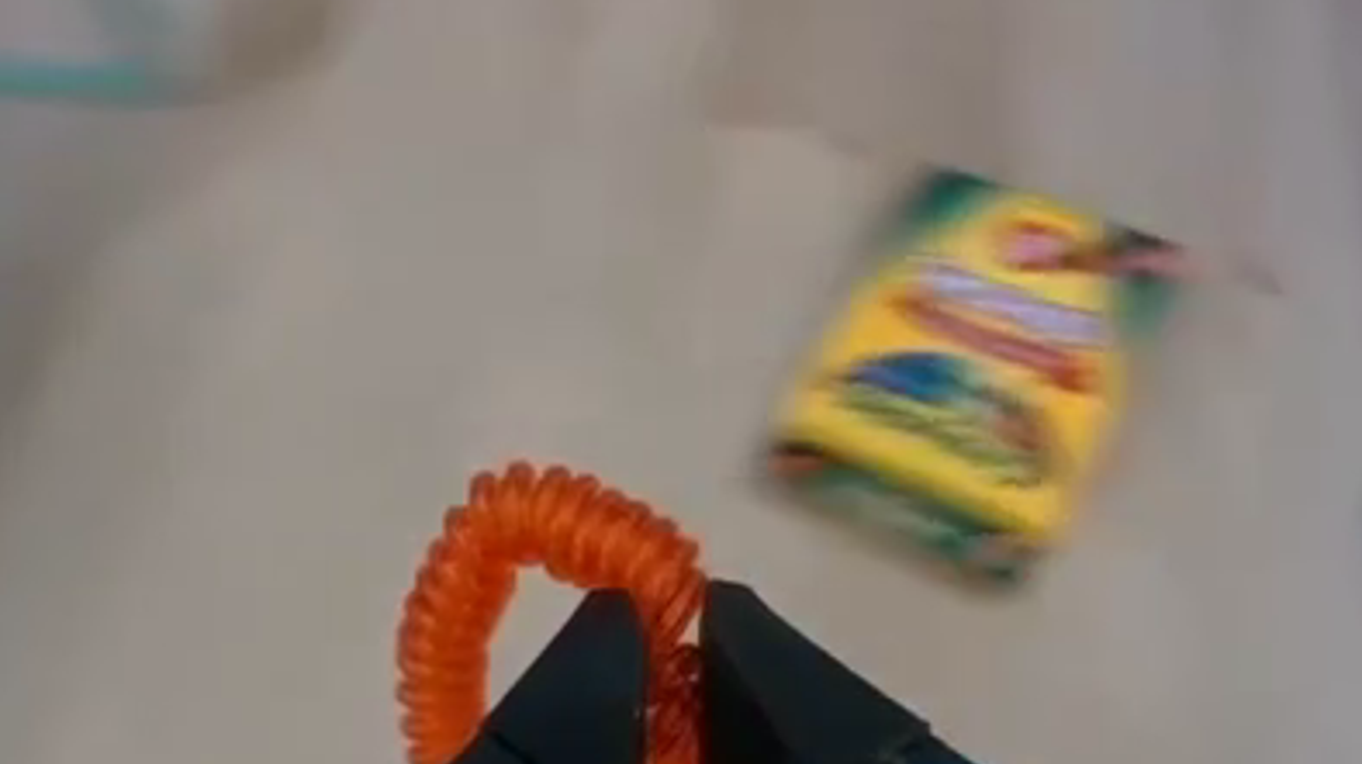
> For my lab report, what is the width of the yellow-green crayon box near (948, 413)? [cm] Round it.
7 centimetres wide.
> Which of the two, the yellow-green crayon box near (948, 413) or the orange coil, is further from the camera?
The yellow-green crayon box lies farther out.
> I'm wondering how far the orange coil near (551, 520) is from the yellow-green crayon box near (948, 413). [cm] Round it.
It comes to 20 centimetres.
